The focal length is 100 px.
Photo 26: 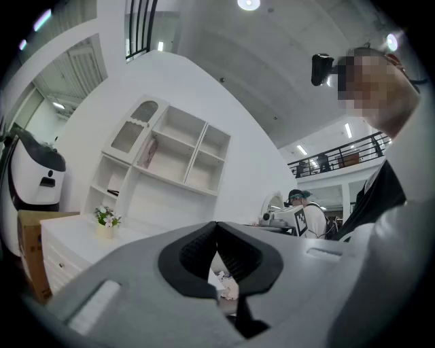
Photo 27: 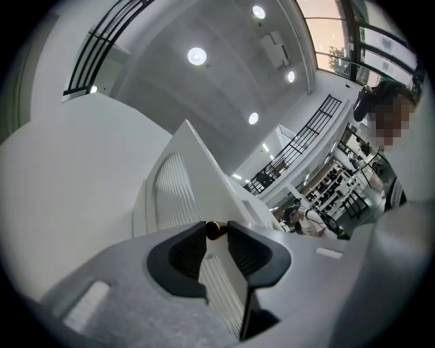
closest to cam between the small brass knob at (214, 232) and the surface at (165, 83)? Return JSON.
{"value": "small brass knob at (214, 232)"}
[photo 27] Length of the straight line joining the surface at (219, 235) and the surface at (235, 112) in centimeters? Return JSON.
{"value_cm": 502.0}
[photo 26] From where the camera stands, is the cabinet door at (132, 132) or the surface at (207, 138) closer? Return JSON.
{"value": "cabinet door at (132, 132)"}
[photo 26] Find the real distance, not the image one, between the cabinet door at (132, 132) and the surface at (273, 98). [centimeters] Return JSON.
{"value_cm": 502.3}
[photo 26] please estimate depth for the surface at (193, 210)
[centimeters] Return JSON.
{"value_cm": 95.3}
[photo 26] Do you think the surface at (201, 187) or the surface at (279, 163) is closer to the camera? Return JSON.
{"value": "surface at (201, 187)"}
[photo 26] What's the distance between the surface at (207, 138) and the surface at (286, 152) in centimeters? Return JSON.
{"value_cm": 564.0}
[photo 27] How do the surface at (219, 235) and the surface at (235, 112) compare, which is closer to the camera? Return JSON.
{"value": "surface at (219, 235)"}
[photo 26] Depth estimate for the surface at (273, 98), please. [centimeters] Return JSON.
{"value_cm": 344.3}
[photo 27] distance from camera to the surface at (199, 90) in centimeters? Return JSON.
{"value_cm": 324.1}
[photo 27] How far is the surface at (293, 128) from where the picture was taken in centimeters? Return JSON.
{"value_cm": 434.5}
